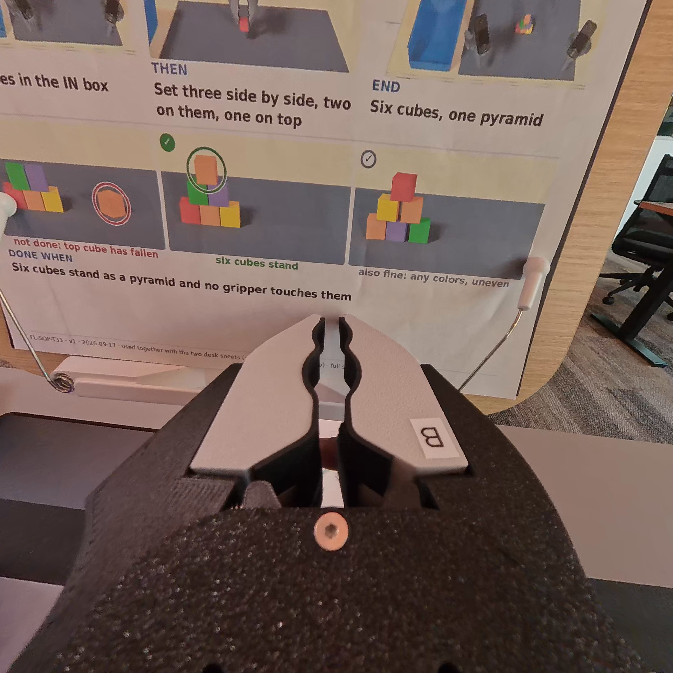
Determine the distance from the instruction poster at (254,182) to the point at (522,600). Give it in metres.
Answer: about 0.151 m
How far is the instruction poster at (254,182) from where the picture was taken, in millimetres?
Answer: about 125 mm
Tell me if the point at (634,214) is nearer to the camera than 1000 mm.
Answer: no
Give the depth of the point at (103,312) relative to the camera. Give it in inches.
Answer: about 5.9 in
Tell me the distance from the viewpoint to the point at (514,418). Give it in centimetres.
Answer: about 126.3 cm
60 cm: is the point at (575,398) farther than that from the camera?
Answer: yes
